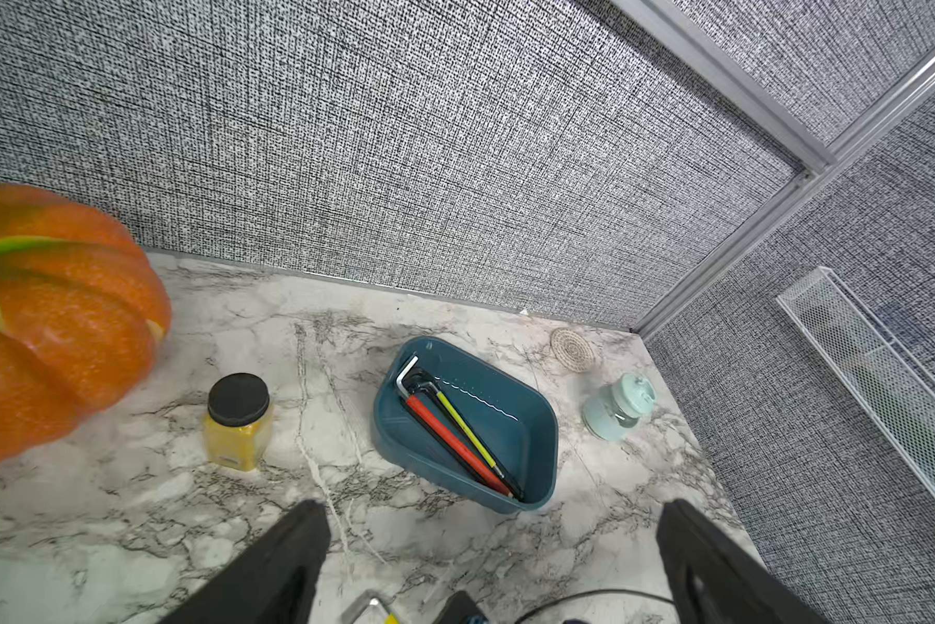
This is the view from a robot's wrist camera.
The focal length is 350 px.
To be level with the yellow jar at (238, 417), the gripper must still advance 16 cm.
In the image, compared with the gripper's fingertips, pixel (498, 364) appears higher.
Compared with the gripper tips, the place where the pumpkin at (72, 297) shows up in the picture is higher.
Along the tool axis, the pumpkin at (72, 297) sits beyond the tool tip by 18 cm.
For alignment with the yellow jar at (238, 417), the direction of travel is left.
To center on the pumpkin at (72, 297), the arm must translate left.
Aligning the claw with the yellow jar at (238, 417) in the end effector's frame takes 21 cm left and 11 cm down.
